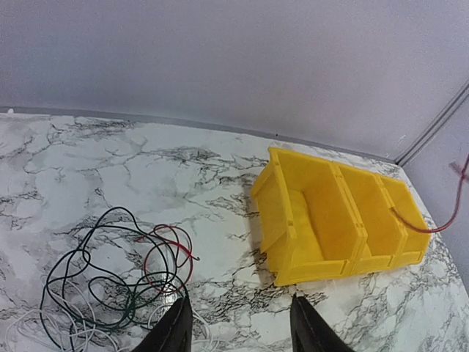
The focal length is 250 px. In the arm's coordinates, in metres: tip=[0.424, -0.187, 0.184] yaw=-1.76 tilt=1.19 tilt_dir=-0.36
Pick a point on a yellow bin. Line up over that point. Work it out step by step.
Yellow bin: pixel (331, 227)
Going straight down, the gripper lands at: (176, 338)
Offset right in the image ≈ 0.203 m
Offset up in the image ≈ 0.157 m
Image right, in the arm's axes = (cos(yaw), sin(yaw)) = (cos(-1.76), sin(-1.76)) = (-0.188, -0.982)
Image up, in the arm's axes = (-sin(yaw), cos(yaw)) = (0.982, -0.188)
Move = offset right * image right + offset up * image up = 0.203 * (-0.188, -0.982) + 0.157 * (0.982, -0.188) = (0.116, -0.229) m
New position = tip + move = (0.424, -0.187) + (0.116, -0.229) = (0.540, -0.416) m
Length of the move = sqrt(0.116^2 + (-0.229)^2) = 0.257 m
Already lined up (within 0.02 m)? 0.257 >= 0.02, so no
